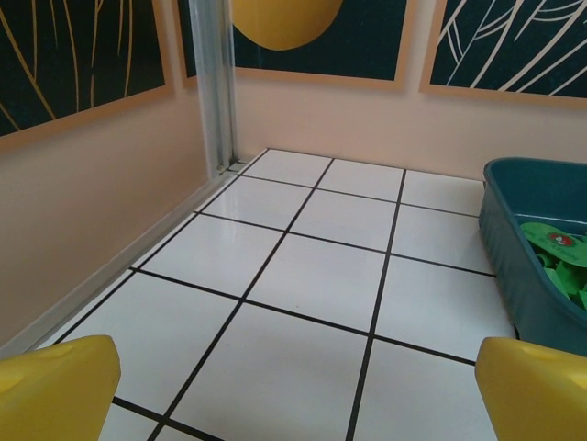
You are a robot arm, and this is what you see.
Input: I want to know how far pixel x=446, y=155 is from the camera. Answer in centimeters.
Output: 46.6 centimeters
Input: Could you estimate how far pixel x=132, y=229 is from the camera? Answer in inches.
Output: 15.8 inches
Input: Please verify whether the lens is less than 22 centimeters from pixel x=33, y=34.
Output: nope
